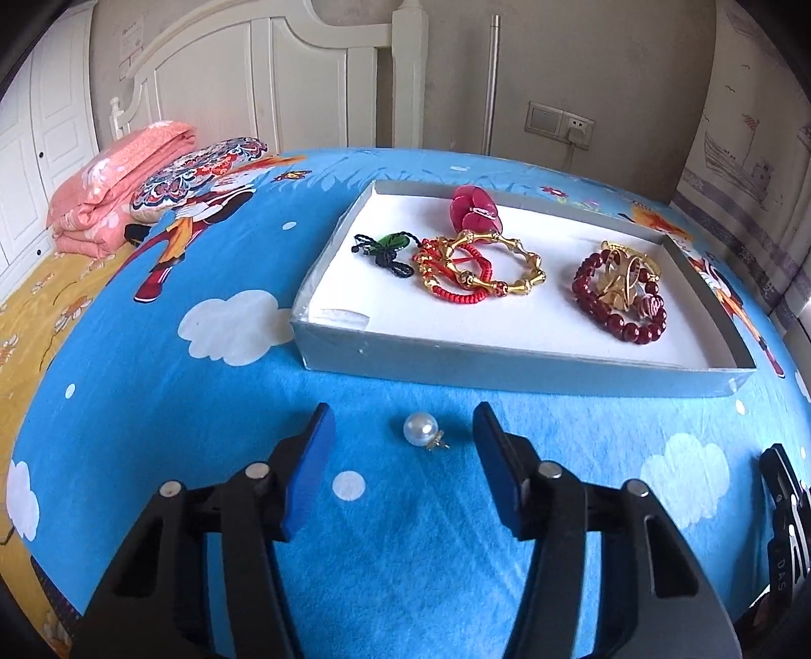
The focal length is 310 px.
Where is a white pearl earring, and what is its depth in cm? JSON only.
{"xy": [420, 429], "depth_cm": 11.7}
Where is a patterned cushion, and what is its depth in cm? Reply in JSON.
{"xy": [192, 170], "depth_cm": 48.0}
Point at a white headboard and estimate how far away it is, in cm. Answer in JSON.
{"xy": [319, 92], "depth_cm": 64.3}
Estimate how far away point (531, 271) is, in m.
0.20
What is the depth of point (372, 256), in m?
0.21
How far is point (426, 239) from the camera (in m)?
0.21
